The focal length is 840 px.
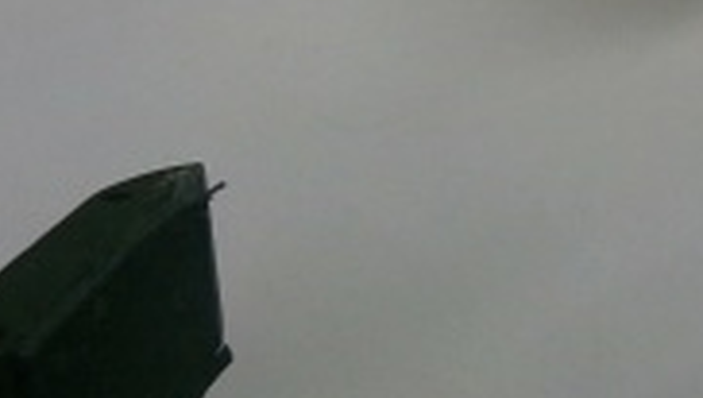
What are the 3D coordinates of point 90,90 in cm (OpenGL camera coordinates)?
(-7.1, 3.0, -24.7)

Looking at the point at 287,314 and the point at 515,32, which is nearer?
the point at 287,314

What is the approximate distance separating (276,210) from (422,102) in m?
0.053

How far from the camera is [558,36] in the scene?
0.819 ft

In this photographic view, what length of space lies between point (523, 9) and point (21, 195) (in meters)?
0.151

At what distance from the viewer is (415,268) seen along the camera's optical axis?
7.65 inches

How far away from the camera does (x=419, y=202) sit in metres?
0.208

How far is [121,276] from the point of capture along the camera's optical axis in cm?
8.0

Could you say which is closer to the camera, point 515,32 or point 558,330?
point 558,330

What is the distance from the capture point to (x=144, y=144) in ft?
0.753

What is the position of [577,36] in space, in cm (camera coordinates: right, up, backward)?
(7.0, 5.0, -24.9)

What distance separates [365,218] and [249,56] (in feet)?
0.243

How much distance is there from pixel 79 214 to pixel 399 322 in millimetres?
106

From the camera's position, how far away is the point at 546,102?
0.755ft

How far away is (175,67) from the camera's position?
25.2cm

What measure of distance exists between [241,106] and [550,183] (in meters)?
0.088

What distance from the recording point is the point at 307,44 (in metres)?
0.256

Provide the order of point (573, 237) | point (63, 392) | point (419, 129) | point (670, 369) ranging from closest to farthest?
point (63, 392) → point (670, 369) → point (573, 237) → point (419, 129)

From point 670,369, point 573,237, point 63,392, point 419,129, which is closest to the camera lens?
point 63,392

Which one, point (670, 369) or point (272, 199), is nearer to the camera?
point (670, 369)

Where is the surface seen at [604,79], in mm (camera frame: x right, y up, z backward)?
(74, 35, -235)

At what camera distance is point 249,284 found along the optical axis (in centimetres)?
19.6

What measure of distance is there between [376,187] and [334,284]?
0.101ft
